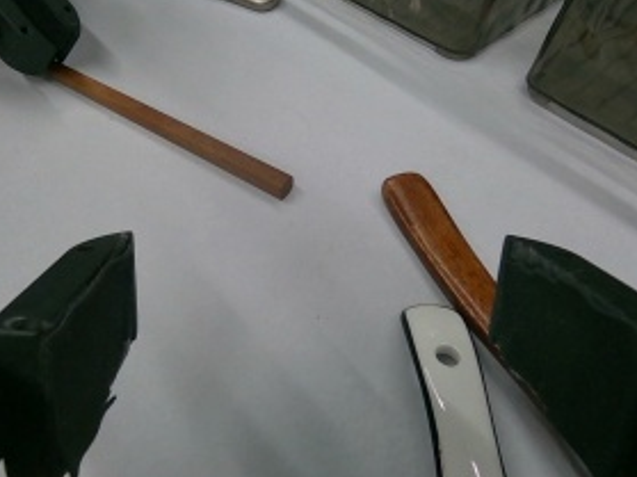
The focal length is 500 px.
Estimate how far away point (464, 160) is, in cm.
17.8
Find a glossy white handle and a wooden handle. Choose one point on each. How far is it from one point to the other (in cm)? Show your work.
Glossy white handle: pixel (441, 343), depth ~ 12.8 cm
Wooden handle: pixel (174, 131), depth ~ 18.6 cm
Offset in the image plane ~ 10.3 cm
Depth offset = 18.6 - 12.8 = 5.8 cm
Straight-line distance = sqrt(offset in the image plane**2 + depth offset**2) = sqrt(10.3**2 + 5.8**2) = 11.8 cm
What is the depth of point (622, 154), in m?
0.18
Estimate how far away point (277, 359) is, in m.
0.14
